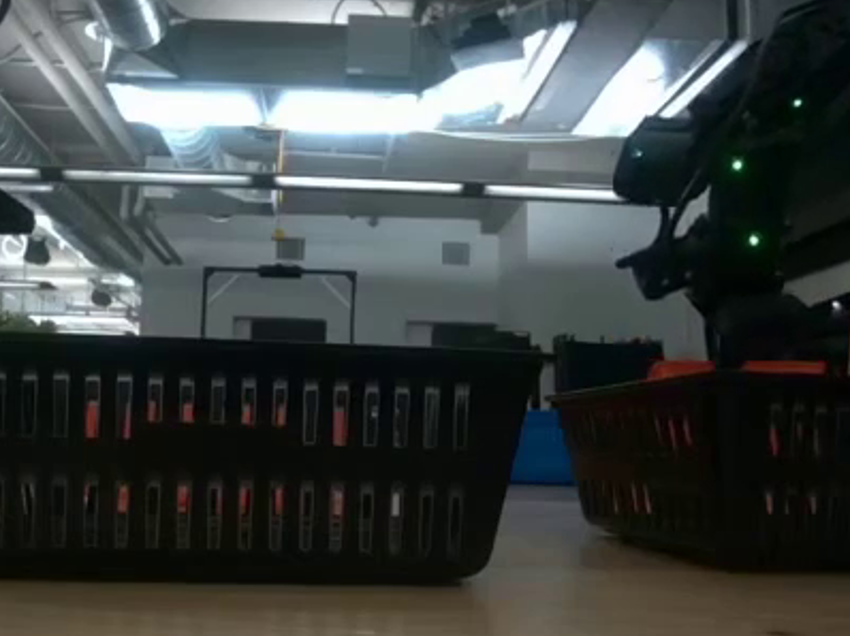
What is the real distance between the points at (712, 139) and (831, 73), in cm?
8.5
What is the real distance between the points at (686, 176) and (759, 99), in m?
0.073
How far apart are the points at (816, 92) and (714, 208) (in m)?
0.104
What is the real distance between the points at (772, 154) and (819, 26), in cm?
9.2
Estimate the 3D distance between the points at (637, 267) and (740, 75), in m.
0.157
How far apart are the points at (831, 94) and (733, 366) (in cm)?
22.3
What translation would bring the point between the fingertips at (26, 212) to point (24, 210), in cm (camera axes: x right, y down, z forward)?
0.2, 0.0, -0.6
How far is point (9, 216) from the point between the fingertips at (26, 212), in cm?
1.3
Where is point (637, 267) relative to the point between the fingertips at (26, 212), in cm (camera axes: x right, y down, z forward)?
44.2, 1.1, 15.6
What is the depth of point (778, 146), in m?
0.517
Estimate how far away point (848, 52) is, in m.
0.501
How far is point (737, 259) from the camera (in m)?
0.560
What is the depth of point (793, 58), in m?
0.510
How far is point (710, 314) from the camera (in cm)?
58.8
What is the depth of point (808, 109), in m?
0.537
